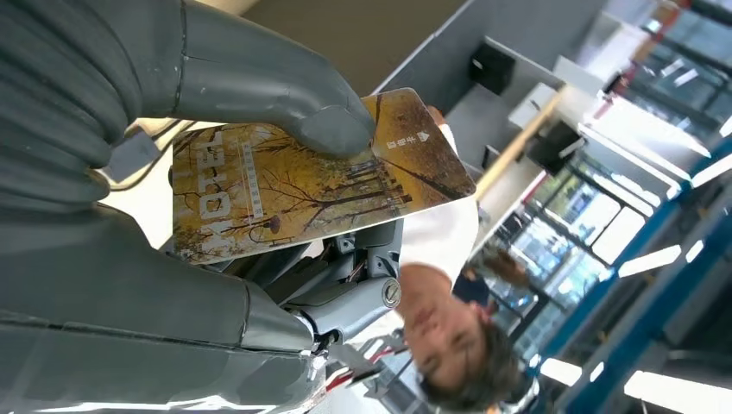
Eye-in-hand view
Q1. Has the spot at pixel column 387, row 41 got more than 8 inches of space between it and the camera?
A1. yes

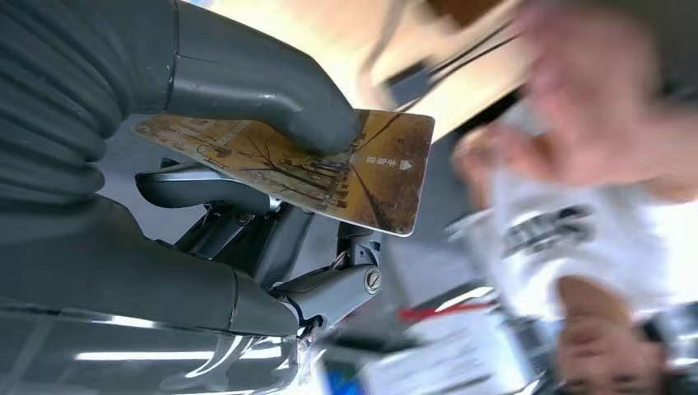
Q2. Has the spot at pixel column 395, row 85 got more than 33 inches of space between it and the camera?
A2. no

